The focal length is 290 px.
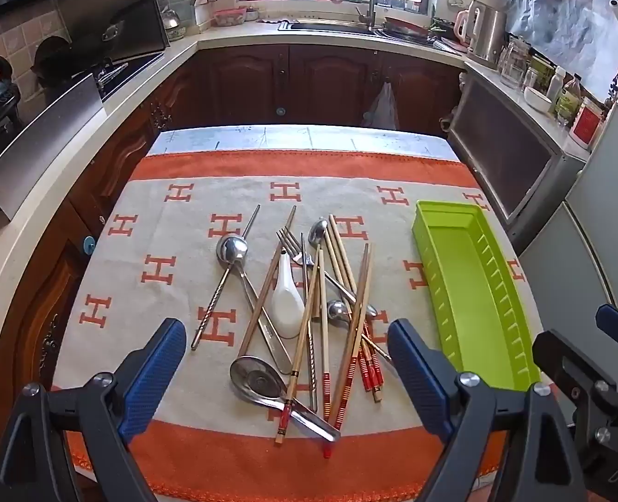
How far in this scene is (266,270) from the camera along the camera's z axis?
13.87 inches

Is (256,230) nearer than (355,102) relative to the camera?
Yes

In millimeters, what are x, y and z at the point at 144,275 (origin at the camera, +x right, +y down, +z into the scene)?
(-218, 34, 332)

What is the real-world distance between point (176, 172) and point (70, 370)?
0.371 metres

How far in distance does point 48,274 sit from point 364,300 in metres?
0.486

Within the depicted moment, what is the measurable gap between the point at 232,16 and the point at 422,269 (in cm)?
132.8

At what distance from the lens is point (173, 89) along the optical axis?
0.719 meters

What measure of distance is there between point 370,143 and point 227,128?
0.999 ft

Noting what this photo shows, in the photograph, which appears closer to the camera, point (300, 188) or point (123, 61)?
point (300, 188)

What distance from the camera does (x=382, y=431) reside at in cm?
24.4

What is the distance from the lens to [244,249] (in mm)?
356

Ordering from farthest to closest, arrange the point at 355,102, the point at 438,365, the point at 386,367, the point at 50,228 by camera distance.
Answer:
the point at 355,102
the point at 50,228
the point at 386,367
the point at 438,365

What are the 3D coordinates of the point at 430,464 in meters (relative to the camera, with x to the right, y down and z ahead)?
(0.133, 0.226, 0.218)

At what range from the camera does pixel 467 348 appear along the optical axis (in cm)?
29.9

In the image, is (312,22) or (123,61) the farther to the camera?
(312,22)

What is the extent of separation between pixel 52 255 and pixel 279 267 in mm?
385

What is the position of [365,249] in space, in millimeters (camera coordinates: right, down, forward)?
(73, -1, 361)

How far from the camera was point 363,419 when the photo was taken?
25.2 centimetres

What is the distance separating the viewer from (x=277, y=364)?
284 millimetres

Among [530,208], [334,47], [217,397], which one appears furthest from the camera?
[334,47]

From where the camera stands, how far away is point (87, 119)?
0.407 metres

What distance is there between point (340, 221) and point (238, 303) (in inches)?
7.27

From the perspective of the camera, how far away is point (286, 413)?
24.7cm
